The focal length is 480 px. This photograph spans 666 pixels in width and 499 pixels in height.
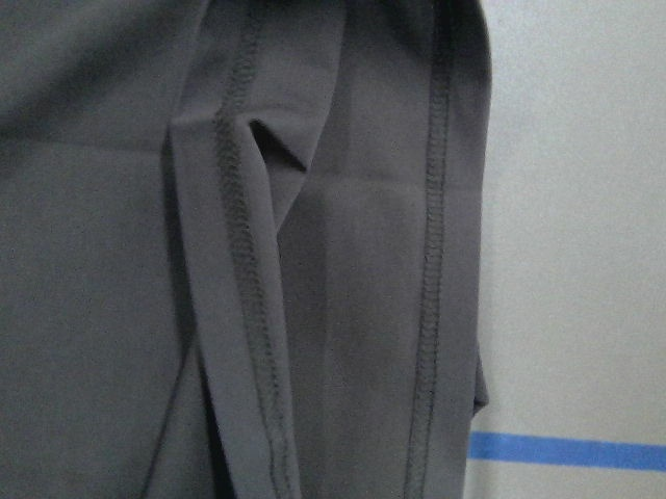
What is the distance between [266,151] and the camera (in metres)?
0.163

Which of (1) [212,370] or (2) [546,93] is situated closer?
(1) [212,370]

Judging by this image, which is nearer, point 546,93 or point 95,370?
point 95,370

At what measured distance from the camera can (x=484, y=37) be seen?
16.9cm

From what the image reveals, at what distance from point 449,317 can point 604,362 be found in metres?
0.066

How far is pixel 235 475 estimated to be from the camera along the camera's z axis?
0.492 feet

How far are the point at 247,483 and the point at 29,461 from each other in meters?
0.069

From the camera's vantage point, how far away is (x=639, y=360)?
18.5cm

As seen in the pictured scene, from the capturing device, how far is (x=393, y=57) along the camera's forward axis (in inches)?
6.84

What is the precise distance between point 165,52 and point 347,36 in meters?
0.063

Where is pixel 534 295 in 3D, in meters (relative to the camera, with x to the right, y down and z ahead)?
(0.075, 0.018, 0.180)

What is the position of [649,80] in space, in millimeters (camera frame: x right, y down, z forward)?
(128, -68, 194)

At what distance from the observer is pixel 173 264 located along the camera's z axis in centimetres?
16.1

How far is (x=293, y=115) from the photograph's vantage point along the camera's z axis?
16.4cm

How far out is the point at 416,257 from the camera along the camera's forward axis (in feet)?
0.564

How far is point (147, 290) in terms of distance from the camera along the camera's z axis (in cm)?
15.9

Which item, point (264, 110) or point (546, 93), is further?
point (546, 93)

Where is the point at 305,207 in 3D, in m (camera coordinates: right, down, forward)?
(-0.010, -0.014, 0.167)

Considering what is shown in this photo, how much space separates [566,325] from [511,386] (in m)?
0.031

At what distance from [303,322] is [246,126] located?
6.8 cm

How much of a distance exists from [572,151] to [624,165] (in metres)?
0.023
